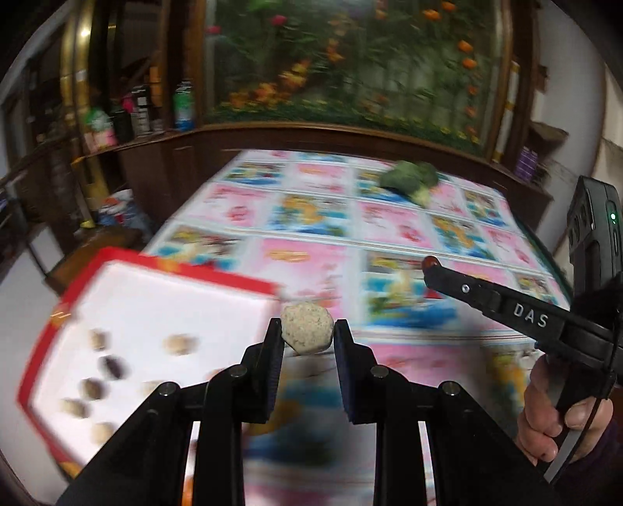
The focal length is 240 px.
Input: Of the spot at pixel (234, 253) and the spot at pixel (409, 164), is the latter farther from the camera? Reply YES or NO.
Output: YES
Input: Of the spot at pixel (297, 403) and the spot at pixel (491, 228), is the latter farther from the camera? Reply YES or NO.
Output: YES
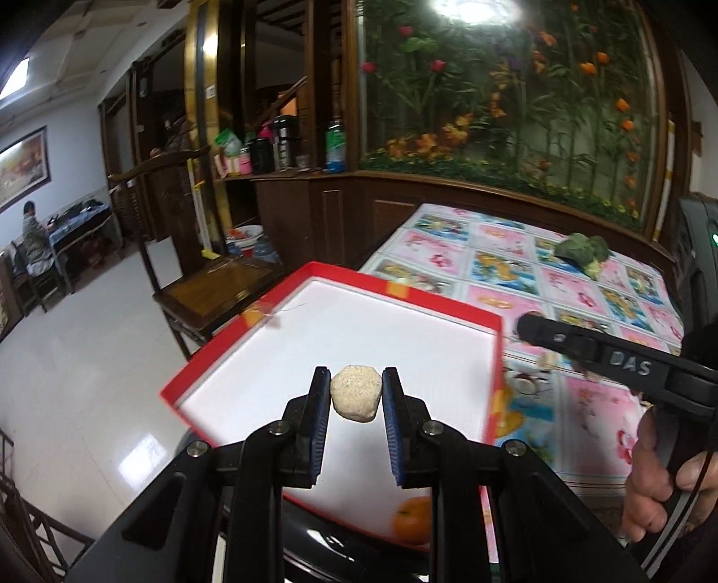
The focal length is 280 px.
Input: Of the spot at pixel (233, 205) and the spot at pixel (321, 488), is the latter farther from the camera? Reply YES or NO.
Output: NO
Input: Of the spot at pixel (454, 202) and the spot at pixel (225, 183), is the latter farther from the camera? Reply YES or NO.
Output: YES
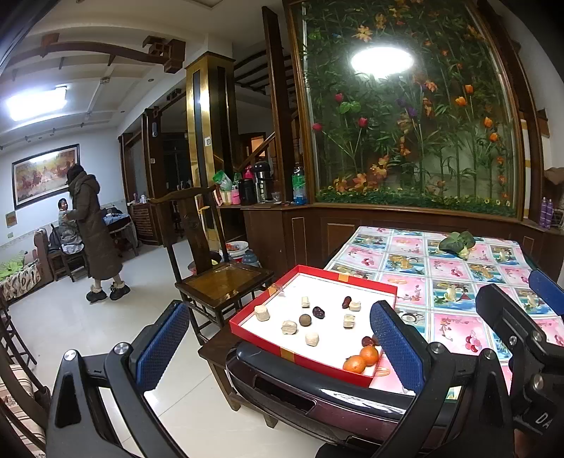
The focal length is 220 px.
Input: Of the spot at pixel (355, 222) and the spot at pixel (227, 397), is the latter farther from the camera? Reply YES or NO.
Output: NO
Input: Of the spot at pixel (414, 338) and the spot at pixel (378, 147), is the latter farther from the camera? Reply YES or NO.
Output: YES
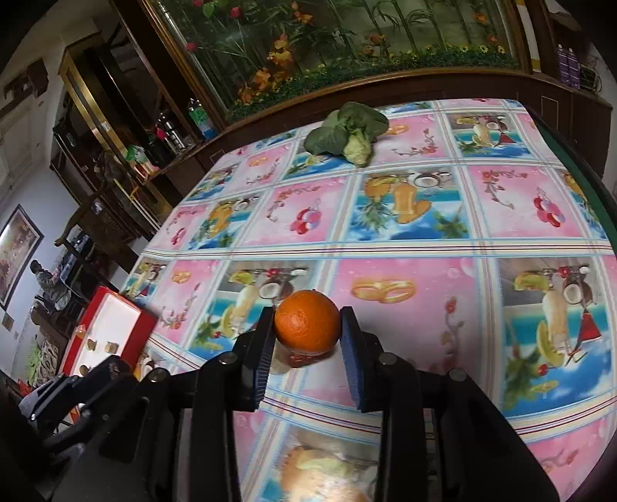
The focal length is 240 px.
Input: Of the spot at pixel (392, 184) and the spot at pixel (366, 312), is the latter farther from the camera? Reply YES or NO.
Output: NO
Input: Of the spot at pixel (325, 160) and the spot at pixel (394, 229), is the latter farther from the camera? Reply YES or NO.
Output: NO
